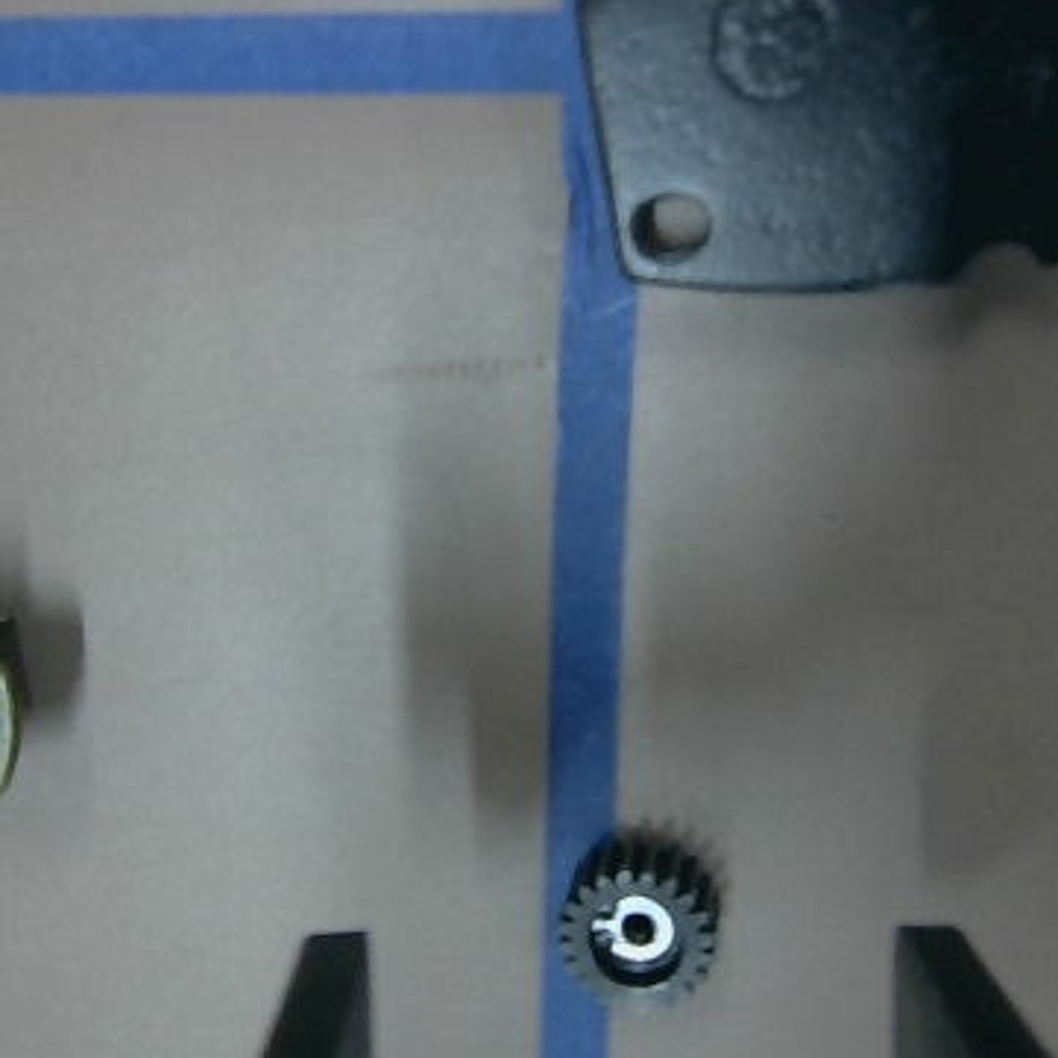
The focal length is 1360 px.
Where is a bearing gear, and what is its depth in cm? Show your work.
Pixel: (643, 901)
Edges: (638, 833), (638, 1003)
Size in pixels = 1003 − 833 = 170 px
True size ≈ 2.3 cm
Distance = focal length × true size ÷ size in pixels = 1360 × 2.3 ÷ 170 = 18.4 cm
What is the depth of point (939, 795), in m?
0.19
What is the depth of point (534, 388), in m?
0.18
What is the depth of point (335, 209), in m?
0.18
